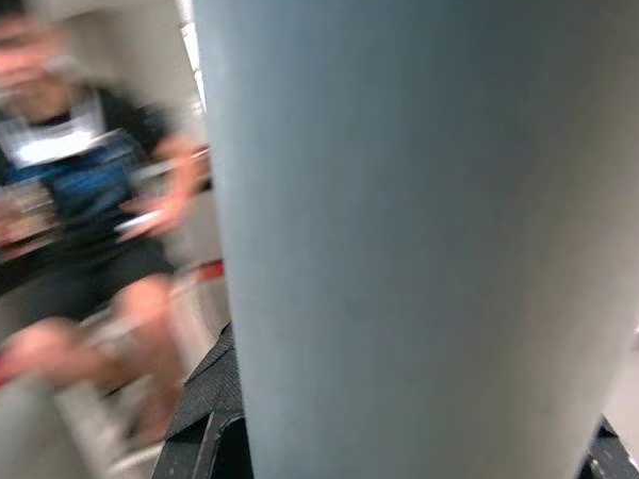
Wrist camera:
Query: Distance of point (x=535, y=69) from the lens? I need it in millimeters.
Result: 36 mm
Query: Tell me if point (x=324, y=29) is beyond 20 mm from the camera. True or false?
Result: true
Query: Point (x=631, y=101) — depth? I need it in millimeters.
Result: 37 mm
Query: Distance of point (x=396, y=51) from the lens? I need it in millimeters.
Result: 36 mm
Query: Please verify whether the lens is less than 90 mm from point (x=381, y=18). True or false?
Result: true
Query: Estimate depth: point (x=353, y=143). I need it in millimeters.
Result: 39 mm
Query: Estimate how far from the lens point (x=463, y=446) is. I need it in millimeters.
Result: 49 mm
